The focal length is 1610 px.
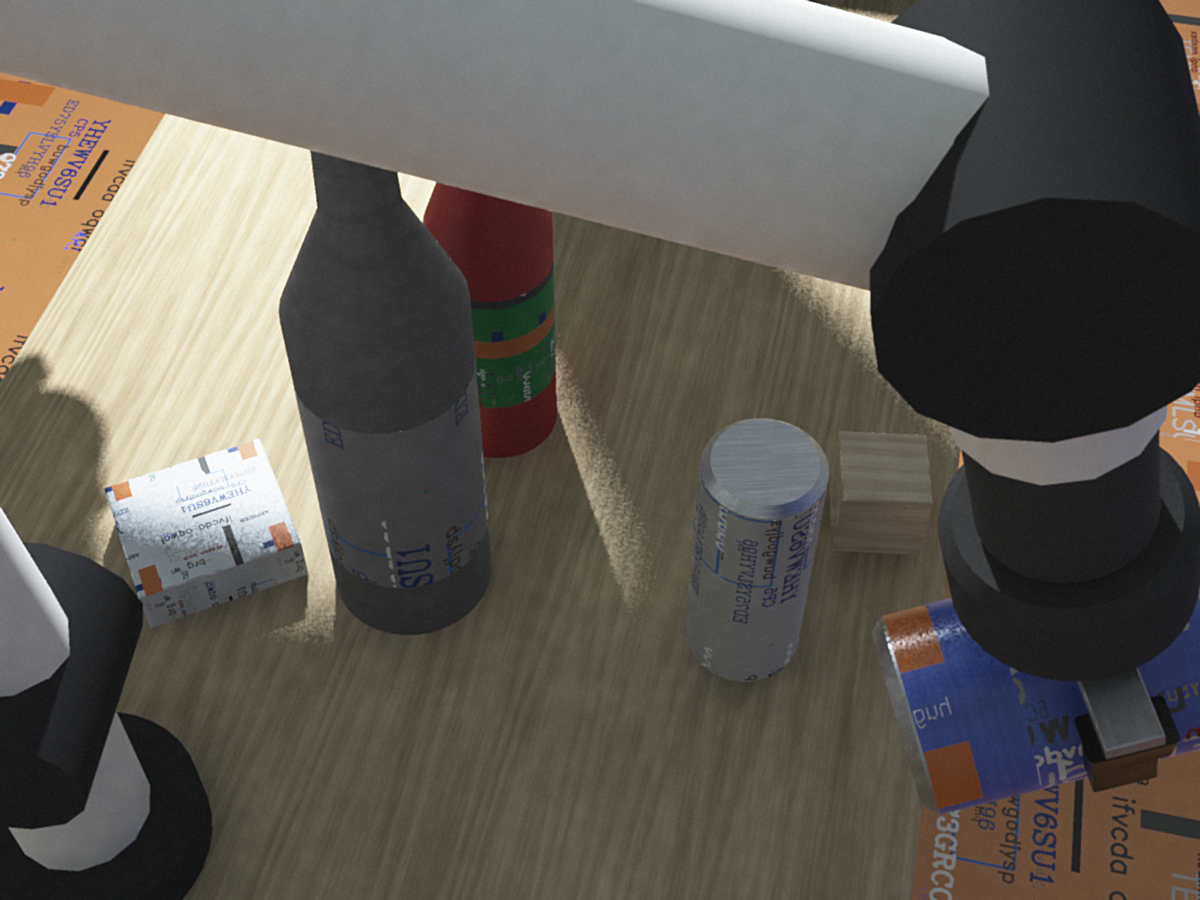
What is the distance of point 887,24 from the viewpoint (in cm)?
34.2

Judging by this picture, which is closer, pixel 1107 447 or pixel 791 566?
pixel 1107 447

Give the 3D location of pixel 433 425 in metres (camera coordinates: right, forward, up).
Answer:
(-0.068, 0.654, 0.010)

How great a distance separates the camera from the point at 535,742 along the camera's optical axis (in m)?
0.727

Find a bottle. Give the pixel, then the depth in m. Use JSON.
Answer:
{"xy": [388, 403], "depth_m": 0.633}

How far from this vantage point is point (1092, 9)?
33.9cm

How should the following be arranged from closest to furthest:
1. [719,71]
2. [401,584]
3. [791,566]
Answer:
[719,71], [791,566], [401,584]

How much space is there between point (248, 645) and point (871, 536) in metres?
0.303

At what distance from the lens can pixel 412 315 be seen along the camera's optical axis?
24.14 inches

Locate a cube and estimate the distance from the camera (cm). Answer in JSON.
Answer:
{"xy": [879, 493], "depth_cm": 76.4}

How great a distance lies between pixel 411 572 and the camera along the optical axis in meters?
0.723

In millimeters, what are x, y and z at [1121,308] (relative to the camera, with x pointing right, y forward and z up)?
(105, 323, 28)

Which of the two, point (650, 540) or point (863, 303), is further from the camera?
point (863, 303)

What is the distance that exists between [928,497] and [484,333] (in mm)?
224

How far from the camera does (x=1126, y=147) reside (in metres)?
0.311

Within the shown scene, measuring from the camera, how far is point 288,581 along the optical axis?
0.782m

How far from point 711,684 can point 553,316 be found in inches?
7.58

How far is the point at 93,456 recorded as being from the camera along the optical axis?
830 mm

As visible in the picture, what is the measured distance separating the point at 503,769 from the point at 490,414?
0.182 metres
